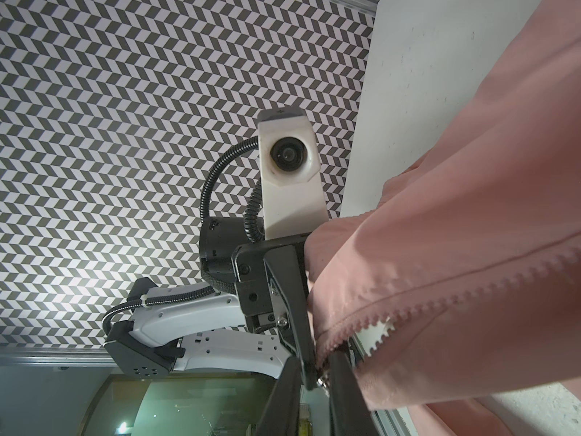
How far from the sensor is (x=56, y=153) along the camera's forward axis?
615 millimetres

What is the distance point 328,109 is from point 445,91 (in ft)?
1.264

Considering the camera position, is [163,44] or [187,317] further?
[163,44]

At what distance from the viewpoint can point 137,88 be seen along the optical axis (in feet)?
1.988

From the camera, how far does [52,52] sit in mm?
566

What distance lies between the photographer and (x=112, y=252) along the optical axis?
689 millimetres

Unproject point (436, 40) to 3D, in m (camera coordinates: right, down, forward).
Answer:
(0.223, -0.253, 0.367)

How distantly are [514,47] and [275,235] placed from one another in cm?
26.8

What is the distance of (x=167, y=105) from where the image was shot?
0.625m

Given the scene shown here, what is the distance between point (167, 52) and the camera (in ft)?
1.968

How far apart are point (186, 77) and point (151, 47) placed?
3.47 inches

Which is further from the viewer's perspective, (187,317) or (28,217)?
(28,217)

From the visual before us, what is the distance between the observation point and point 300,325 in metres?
0.122

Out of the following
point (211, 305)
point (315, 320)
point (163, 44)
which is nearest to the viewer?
point (315, 320)

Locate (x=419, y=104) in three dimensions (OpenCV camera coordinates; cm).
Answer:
(21.2, -17.4, 39.3)

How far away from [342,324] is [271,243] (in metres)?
0.090

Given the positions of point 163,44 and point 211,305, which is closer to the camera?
point 211,305

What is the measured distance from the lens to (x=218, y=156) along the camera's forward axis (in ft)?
2.177

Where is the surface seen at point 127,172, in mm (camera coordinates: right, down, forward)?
(-413, -106, 645)

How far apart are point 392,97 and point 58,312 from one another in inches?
40.13

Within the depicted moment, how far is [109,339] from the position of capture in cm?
35.0

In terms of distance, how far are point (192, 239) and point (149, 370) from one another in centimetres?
37.3

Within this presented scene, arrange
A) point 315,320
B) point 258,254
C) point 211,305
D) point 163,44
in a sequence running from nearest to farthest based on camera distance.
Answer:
point 315,320 < point 258,254 < point 211,305 < point 163,44
